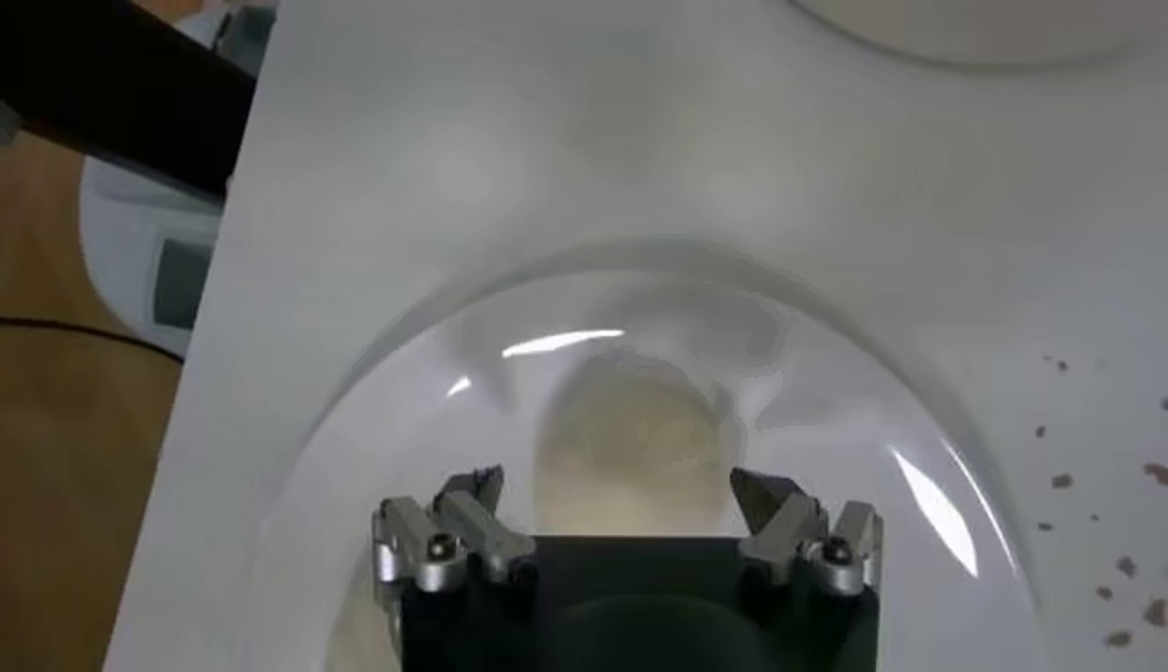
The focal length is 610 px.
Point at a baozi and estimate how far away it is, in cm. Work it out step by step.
Location: (639, 441)
Opposite edges: (537, 455), (721, 455)
Size in pixels = 721 - 537 = 184 px
Actual size ~ 7.9 cm
Distance from the camera = focal length * actual size / size in pixels = 610 * 7.9 / 184 = 26.2 cm
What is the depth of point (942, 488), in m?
0.239
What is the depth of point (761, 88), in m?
0.292
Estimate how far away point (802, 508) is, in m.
0.180
